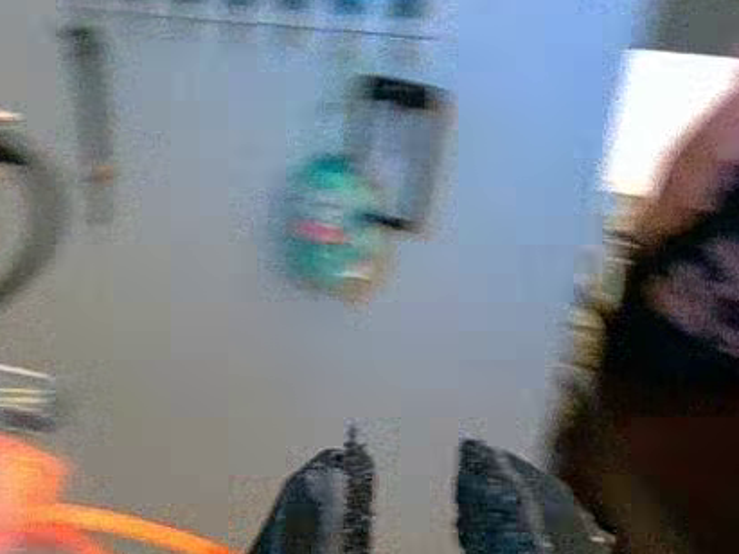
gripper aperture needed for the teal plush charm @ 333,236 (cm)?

Just about 7.4 cm.

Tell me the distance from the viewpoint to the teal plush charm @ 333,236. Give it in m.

The camera is 0.548 m from the teal plush charm @ 333,236.

